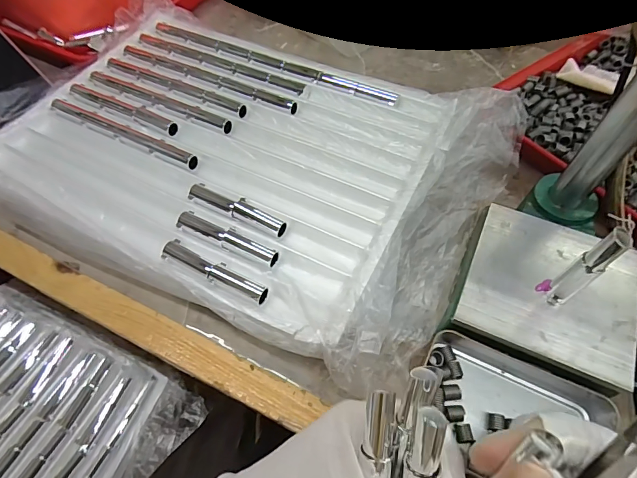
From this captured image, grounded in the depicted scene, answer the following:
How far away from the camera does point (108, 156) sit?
1.321ft

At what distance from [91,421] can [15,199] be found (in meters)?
0.247

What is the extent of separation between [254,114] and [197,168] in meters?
0.095

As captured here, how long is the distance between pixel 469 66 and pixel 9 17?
24.74 inches

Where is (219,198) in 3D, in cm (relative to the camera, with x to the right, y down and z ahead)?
(-9.4, -3.8, 37.0)

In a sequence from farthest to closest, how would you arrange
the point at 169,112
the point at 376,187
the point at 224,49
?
the point at 224,49 → the point at 169,112 → the point at 376,187

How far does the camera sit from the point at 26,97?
1.542ft

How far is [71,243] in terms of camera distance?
37.0cm

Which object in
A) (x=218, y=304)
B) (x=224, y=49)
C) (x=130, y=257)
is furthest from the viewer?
(x=224, y=49)

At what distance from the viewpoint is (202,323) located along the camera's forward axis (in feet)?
1.107

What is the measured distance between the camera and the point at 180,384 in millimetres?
458

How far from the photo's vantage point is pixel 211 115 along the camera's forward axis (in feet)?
1.418

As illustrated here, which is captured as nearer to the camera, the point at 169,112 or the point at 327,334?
the point at 327,334

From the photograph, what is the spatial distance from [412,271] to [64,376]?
16.26 inches

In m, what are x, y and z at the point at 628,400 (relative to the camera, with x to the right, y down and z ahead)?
(0.226, 0.118, 0.277)

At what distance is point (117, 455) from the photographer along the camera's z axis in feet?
1.362

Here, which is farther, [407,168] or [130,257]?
[407,168]

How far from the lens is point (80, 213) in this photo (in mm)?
361

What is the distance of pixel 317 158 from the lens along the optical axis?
0.400 meters

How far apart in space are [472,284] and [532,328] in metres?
0.051

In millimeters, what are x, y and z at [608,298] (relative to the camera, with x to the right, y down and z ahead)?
(219, 45, 290)

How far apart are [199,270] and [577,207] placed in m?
0.339

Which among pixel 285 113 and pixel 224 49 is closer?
pixel 285 113
